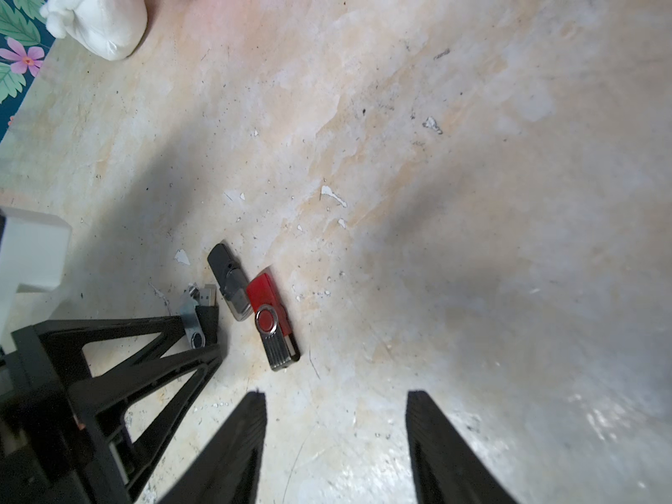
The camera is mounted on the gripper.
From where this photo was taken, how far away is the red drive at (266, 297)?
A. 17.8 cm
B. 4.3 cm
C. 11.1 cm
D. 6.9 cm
A
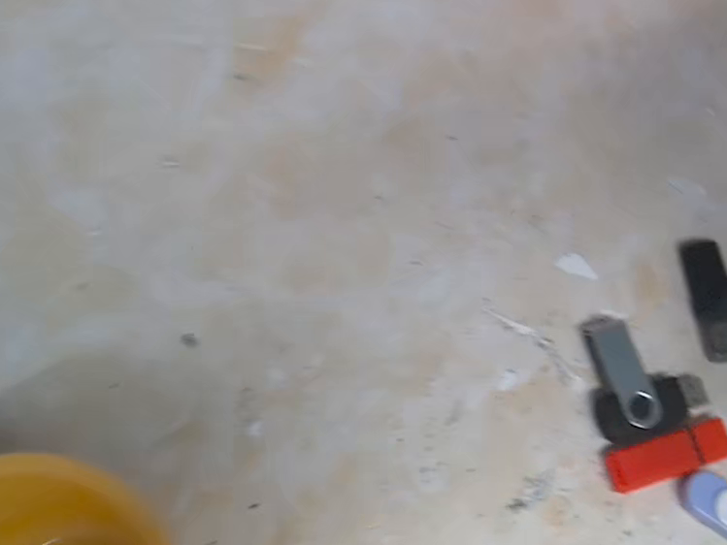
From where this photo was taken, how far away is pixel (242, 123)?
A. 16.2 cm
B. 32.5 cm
B
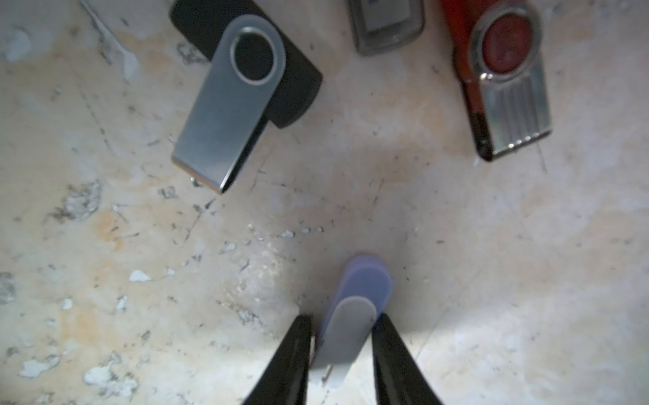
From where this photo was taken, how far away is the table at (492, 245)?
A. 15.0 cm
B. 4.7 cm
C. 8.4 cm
C
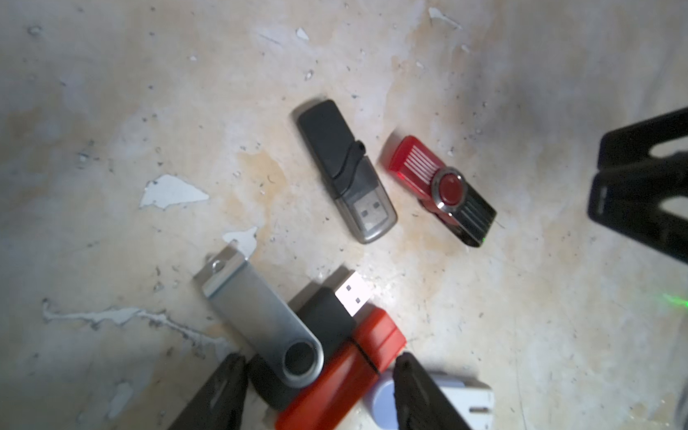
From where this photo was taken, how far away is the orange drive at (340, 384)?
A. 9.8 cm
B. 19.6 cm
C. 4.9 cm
A
